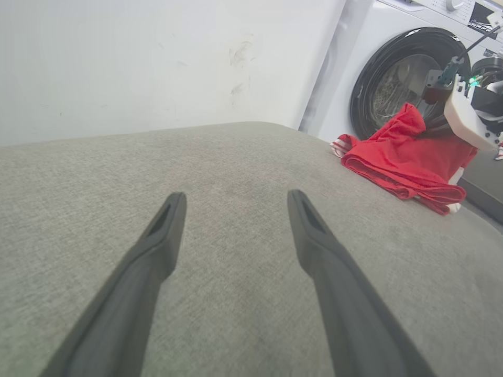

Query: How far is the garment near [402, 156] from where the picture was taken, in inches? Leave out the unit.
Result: 15.2
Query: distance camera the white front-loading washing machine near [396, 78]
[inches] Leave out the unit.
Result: 36.2
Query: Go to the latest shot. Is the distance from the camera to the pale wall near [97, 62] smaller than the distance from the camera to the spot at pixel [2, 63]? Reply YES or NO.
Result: NO
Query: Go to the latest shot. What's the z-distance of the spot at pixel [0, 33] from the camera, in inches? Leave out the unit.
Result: 12.0
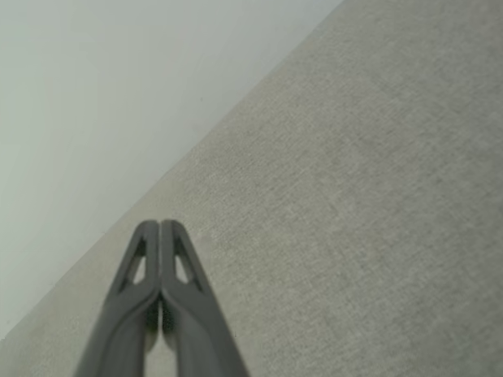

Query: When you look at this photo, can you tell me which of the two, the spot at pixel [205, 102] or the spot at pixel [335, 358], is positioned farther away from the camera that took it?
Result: spot at pixel [205, 102]
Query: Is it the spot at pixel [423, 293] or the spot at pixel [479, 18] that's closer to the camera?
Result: spot at pixel [423, 293]
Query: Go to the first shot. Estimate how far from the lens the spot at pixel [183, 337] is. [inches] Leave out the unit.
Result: 4.5
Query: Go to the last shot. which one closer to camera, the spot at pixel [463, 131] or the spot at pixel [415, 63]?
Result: spot at pixel [463, 131]
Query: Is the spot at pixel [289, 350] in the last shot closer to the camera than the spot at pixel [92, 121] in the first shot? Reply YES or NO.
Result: YES
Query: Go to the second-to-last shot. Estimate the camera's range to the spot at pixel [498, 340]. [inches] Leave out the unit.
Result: 6.6
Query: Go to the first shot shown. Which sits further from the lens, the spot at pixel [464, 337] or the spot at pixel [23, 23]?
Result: spot at pixel [23, 23]
